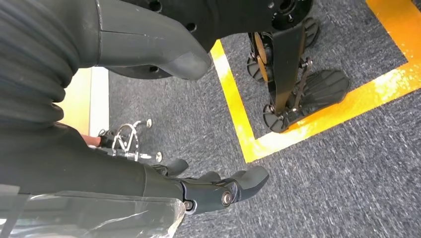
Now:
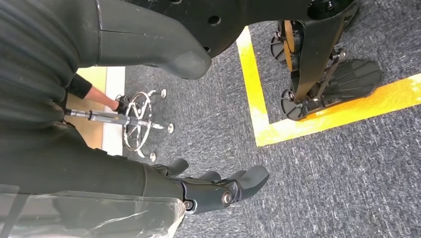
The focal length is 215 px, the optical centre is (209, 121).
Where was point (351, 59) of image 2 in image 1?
[320, 70]
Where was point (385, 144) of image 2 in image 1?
[364, 143]
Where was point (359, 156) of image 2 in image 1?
[342, 158]
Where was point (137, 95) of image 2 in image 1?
[122, 128]
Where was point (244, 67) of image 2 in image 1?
[225, 89]
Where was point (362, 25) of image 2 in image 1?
[324, 40]
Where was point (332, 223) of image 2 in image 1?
[329, 230]
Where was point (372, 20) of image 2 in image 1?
[331, 36]
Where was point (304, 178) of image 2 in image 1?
[296, 188]
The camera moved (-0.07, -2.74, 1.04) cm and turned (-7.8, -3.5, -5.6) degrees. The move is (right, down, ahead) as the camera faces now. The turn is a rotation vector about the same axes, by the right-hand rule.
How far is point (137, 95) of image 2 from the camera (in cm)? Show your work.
In image 1: (122, 128)
Lens distortion: small
With the camera's turn undone = (122, 128) rotated by (7.8, 3.5, 5.6) degrees = (138, 91)
Parallax in y = 91 - 95 = -4 px, too small to triangulate
Estimated depth ≈ 135.2 cm
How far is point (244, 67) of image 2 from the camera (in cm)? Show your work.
In image 1: (225, 89)
Lens distortion: small
With the camera's turn undone = (225, 89) rotated by (7.8, 3.5, 5.6) degrees = (244, 60)
Parallax in y = 60 - 67 = -7 px, too small to triangulate
Estimated depth ≈ 78.0 cm
